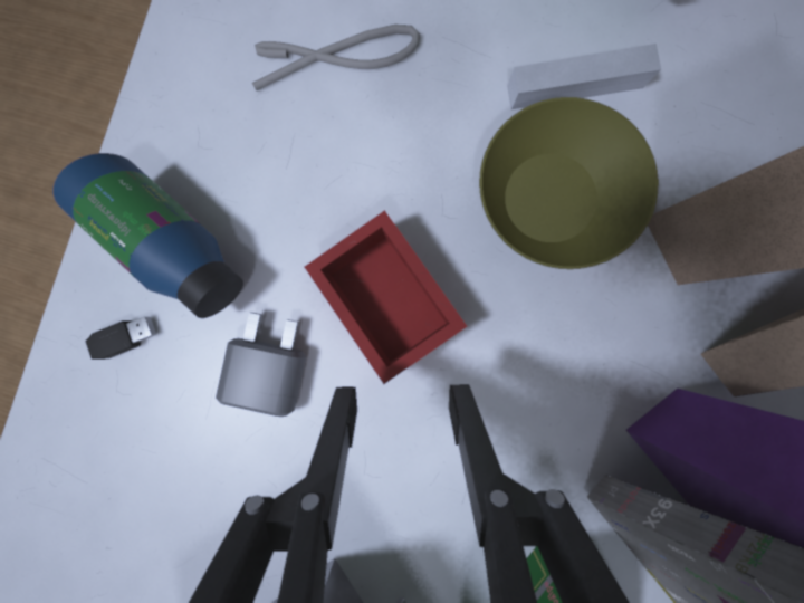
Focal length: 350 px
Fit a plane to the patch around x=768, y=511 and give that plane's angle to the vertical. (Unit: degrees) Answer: 0
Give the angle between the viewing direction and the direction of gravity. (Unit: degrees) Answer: 4
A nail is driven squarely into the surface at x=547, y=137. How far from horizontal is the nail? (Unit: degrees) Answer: 40
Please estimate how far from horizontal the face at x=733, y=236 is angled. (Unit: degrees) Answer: 90
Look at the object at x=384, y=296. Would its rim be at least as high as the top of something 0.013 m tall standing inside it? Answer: Yes
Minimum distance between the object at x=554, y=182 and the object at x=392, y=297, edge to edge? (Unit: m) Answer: 0.040
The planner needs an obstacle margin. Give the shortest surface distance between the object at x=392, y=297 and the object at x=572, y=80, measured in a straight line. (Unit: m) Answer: 0.101
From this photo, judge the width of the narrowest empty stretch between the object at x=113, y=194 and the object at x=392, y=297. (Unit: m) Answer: 0.038
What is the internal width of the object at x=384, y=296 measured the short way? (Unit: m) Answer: 0.038
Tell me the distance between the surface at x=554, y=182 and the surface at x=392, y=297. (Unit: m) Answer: 0.116
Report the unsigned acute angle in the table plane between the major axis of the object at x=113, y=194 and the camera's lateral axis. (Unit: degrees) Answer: 42
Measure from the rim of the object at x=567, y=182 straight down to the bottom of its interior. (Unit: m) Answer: 0.023
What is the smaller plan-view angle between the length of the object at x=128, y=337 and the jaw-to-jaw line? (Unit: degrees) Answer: 21
